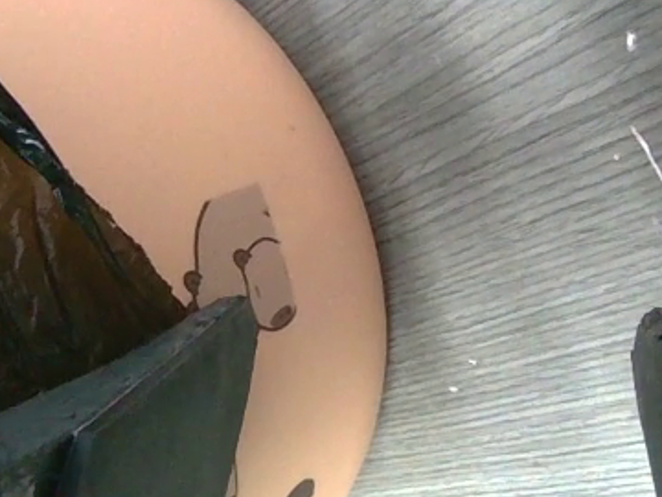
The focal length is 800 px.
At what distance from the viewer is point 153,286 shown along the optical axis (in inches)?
5.13

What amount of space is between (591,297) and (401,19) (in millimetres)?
78

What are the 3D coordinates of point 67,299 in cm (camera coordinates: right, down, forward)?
(-3.6, 0.7, 11.7)

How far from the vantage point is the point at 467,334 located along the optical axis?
20.2 centimetres

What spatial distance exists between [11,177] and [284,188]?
71 millimetres

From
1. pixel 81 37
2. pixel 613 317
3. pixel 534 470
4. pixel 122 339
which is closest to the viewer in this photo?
pixel 122 339

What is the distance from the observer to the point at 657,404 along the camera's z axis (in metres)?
0.126

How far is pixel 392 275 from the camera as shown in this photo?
0.213 meters

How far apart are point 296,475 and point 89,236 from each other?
3.34 inches

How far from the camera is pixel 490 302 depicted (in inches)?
7.65

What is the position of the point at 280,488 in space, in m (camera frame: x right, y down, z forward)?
(-0.010, 0.051, 0.176)

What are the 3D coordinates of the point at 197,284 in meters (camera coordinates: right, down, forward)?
(-0.024, 0.007, 0.151)

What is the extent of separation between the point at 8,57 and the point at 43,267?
0.042 metres

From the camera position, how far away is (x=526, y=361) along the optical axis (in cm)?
19.3

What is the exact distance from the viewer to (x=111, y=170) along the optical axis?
14.1 centimetres

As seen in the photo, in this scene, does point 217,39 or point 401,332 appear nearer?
point 217,39

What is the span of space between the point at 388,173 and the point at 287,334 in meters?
0.054

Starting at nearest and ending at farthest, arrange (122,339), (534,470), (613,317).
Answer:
(122,339)
(613,317)
(534,470)

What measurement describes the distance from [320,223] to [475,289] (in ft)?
0.143

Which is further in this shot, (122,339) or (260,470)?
(260,470)

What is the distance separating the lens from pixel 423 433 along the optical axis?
225 mm

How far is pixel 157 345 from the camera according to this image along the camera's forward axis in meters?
0.127

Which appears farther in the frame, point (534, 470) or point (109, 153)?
point (534, 470)
